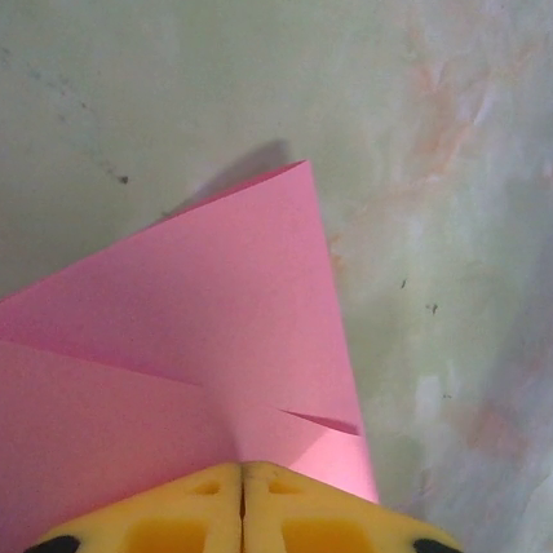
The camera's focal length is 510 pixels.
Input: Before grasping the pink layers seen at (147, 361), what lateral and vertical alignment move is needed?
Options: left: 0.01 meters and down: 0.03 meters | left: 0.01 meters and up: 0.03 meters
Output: left: 0.01 meters and up: 0.03 meters
